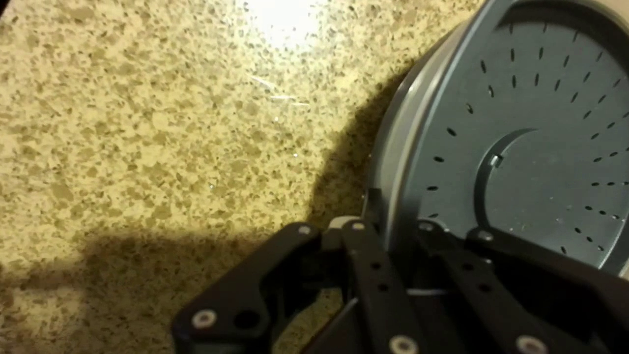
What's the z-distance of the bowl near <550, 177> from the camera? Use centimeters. I'd estimate 20.6 centimeters.
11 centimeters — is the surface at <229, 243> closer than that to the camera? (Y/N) N
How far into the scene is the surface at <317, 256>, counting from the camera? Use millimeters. Close to 114 millimeters.
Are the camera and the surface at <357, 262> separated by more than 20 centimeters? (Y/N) N
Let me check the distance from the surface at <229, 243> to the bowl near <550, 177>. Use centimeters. ~18.7 centimeters
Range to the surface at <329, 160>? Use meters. Maybe 0.209 meters.
